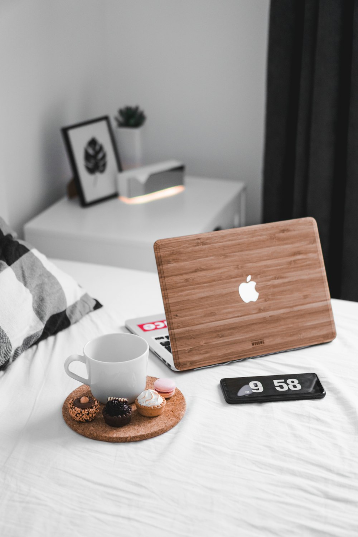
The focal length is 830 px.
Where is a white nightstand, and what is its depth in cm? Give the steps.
Position in the image: (135, 223)
Edge pixels: (25, 239), (245, 202)
Size in pixels = sqrt((245 - 25)^2 + (239 - 202)^2) = 223 px
Real size: about 56.3 cm
Depth = focal length * real size / size in pixels = 830 * 56.3 / 223 = 209.5 cm
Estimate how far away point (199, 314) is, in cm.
135.5
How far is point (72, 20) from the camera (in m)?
2.29
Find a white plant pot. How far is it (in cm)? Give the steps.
Position in the image: (130, 146)
Edge pixels: (127, 126), (132, 167)
Size in pixels = sqrt((132 - 127)^2 + (167 - 126)^2) = 41 px
Real size: about 12.0 cm
Depth = focal length * real size / size in pixels = 830 * 12.0 / 41 = 242.9 cm
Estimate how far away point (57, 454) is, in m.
1.15
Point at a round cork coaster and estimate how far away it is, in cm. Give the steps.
Position in the image: (136, 420)
Edge pixels: (66, 422), (184, 413)
Size in pixels = sqrt((184 - 66)^2 + (422 - 413)^2) = 118 px
Real size: about 17.2 cm
Depth = focal length * real size / size in pixels = 830 * 17.2 / 118 = 121.0 cm
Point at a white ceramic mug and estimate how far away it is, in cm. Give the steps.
Position in the image: (114, 366)
Edge pixels: (65, 370), (147, 362)
Size in pixels = sqrt((147 - 65)^2 + (370 - 362)^2) = 82 px
Real size: about 12.1 cm
Depth = focal length * real size / size in pixels = 830 * 12.1 / 82 = 122.5 cm
